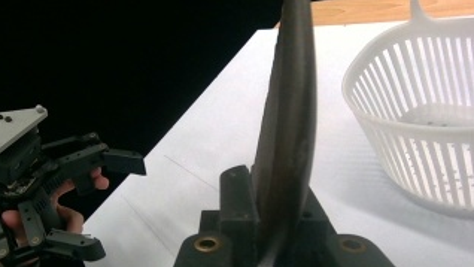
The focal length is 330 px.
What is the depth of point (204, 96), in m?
0.57
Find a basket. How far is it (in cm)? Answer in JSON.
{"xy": [443, 90], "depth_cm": 26.3}
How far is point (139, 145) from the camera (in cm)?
120.4
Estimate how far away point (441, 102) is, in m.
0.27
